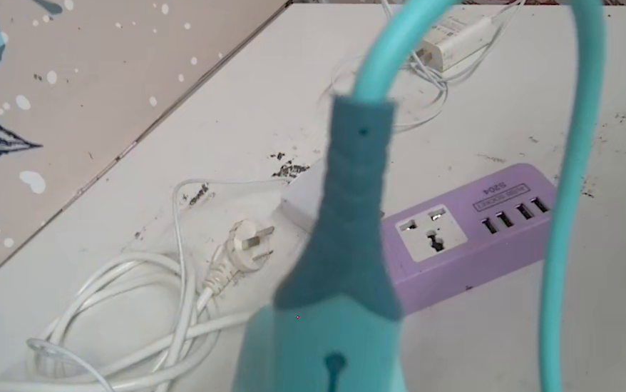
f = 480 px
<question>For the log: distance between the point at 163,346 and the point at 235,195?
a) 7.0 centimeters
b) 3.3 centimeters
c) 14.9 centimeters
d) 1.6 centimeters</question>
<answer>c)</answer>
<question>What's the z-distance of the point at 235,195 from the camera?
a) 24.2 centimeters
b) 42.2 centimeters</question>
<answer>b)</answer>
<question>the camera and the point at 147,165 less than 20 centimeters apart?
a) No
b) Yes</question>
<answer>a)</answer>
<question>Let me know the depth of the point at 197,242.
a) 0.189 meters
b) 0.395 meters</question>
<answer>b)</answer>
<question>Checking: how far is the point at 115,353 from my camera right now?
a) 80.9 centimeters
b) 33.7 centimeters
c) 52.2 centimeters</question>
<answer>b)</answer>
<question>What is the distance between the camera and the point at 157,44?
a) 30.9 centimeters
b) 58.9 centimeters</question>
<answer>b)</answer>
